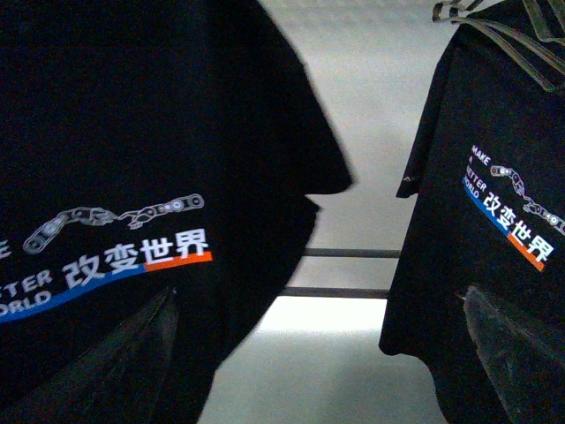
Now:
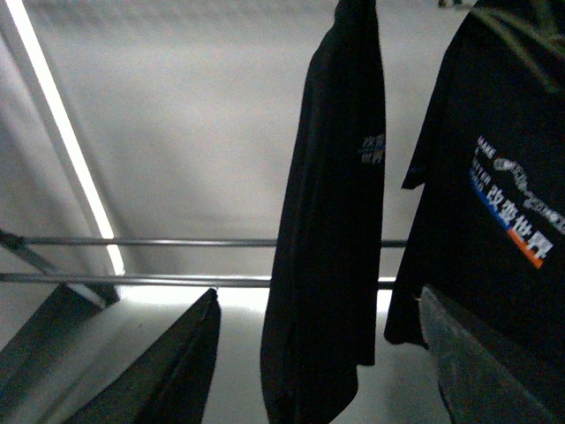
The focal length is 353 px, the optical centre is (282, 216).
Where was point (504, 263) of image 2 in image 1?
[504, 269]
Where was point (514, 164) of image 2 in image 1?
[510, 171]
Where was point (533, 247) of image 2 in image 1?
[534, 251]
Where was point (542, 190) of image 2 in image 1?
[540, 195]
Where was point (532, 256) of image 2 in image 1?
[534, 259]
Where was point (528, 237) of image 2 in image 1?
[528, 240]
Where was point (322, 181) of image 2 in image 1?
moved
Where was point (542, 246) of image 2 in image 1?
[543, 249]
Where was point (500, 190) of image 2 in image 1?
[496, 196]
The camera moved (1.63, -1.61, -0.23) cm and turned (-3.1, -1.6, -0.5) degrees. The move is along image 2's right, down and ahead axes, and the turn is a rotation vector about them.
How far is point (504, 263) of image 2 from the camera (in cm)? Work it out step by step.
Match in image 1: (504, 269)
Lens distortion: small
With the camera's turn undone = (504, 269) rotated by (3.1, 1.6, 0.5) degrees = (516, 252)
Parallax in x = 516 - 504 = 12 px
Pixels from centre = 516 - 282 = 234 px
Depth = (focal length · move right - pixels from centre · move ahead) / parallax = (353 · 1.63 - 234 · (-0.23)) / 12 = (575.39 - (-53.82)) / 12 = 629.21 / 12 = 52.4 cm
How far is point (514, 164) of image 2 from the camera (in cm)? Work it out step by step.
Match in image 1: (510, 171)
Lens distortion: small
With the camera's turn undone = (510, 171) rotated by (3.1, 1.6, 0.5) degrees = (527, 152)
Parallax in x = 527 - 514 = 13 px
Pixels from centre = 527 - 282 = 245 px
Depth = (focal length · move right - pixels from centre · move ahead) / parallax = (353 · 1.63 - 245 · (-0.23)) / 13 = (575.39 - (-56.35)) / 13 = 631.74 / 13 = 48.6 cm
